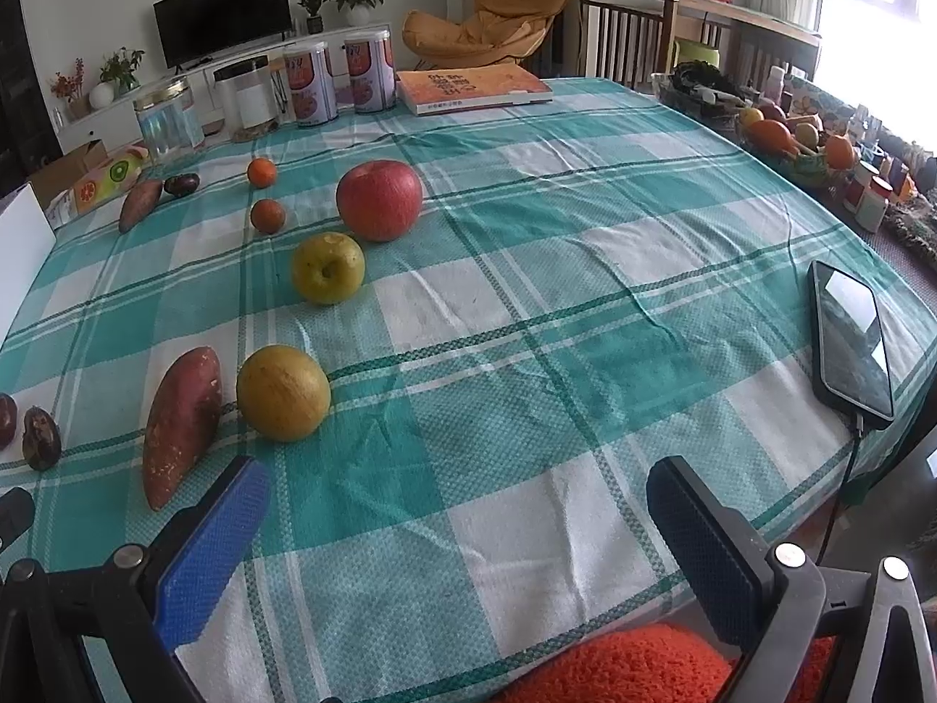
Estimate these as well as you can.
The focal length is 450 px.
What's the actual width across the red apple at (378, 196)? Probably around 0.065 meters.
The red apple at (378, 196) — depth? It's roughly 0.311 meters from the lens.
